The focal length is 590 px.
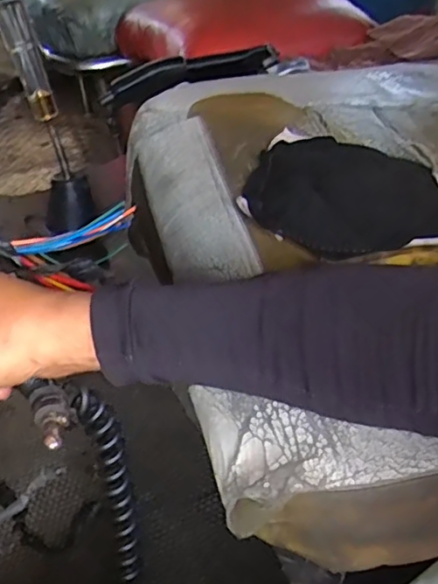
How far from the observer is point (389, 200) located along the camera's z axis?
1.467ft

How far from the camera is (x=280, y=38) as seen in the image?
846 millimetres

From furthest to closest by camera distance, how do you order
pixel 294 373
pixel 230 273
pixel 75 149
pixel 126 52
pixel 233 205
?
pixel 75 149 → pixel 126 52 → pixel 233 205 → pixel 230 273 → pixel 294 373

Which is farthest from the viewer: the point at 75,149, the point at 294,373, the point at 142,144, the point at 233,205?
the point at 75,149

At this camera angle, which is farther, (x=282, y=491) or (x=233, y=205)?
(x=233, y=205)

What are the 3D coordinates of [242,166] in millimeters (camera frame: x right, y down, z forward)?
(20, -104, 496)

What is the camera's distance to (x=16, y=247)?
1.262 feet

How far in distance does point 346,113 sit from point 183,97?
17.6cm

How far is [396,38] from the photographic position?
0.771 m

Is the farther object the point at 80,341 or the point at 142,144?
the point at 142,144

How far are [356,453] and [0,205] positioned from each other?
1.023 metres

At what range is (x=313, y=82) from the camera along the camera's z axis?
67.9 centimetres

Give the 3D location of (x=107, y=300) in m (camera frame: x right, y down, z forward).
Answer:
(-0.059, 0.004, 0.311)

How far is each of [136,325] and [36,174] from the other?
1046 millimetres

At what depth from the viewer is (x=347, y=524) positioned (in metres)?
0.322

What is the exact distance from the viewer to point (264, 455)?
13.07 inches

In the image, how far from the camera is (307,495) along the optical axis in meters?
0.318

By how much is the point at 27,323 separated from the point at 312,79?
50.3 cm

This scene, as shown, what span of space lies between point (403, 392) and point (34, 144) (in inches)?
48.77

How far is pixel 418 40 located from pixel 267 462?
64.8 centimetres

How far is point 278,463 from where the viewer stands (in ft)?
1.069

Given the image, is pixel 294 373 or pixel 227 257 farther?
pixel 227 257

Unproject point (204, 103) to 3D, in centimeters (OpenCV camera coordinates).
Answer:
(-1.5, -19.3, 61.4)
